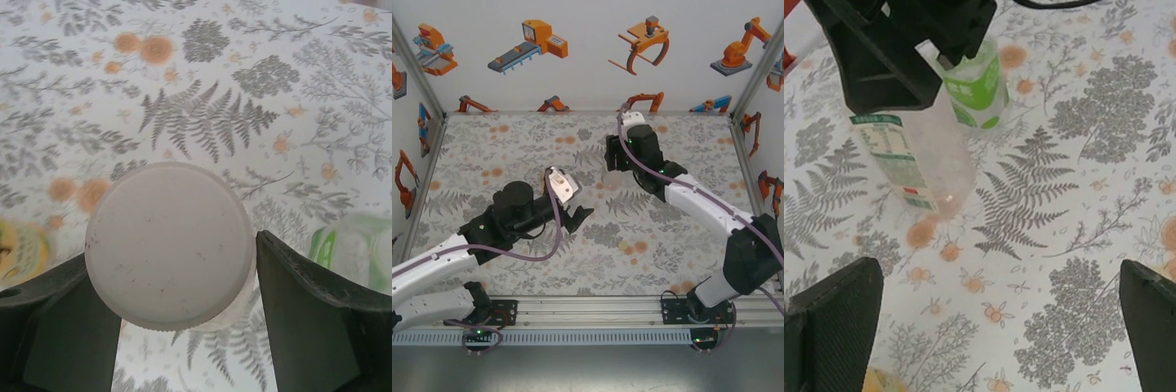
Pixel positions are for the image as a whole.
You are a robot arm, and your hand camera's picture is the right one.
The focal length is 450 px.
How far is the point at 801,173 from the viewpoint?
54.3 centimetres

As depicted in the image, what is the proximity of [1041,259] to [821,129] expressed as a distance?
330 millimetres

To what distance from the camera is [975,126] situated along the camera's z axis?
1.611 ft

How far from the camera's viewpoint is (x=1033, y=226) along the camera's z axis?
44.4 cm

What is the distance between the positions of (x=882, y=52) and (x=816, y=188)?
0.345 m

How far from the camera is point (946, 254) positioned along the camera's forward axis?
448 mm

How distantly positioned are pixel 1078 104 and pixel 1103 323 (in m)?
0.247

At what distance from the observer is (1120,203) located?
0.437 m

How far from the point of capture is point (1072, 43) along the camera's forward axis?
1.838 feet

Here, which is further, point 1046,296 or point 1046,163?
point 1046,163

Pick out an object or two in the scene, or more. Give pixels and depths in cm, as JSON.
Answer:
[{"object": "slim colourless bottle", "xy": [913, 163], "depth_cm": 34.6}, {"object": "short green-tinted bottle", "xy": [976, 94], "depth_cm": 44.5}]

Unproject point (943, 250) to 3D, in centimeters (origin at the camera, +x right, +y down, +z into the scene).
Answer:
(-3.6, 5.4, 45.2)

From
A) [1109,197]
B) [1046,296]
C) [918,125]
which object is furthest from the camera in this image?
[1109,197]

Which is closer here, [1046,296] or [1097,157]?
[1046,296]

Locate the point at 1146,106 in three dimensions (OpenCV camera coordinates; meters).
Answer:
(0.182, -0.098, 0.489)

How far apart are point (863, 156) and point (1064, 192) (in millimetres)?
240

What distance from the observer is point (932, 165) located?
36.7 centimetres

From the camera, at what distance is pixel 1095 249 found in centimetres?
41.9
